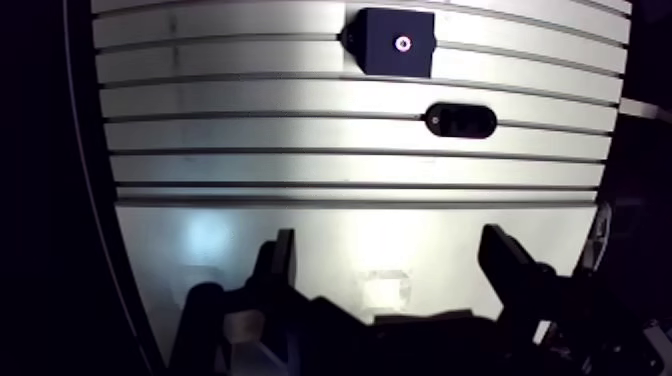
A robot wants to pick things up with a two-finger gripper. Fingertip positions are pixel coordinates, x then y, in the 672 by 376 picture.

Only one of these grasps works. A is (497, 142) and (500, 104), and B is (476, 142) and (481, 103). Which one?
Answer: B

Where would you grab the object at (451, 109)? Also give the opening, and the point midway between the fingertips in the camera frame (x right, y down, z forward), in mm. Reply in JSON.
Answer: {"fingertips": [[457, 147], [487, 96]], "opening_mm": 83, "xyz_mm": [205, -95, 486]}

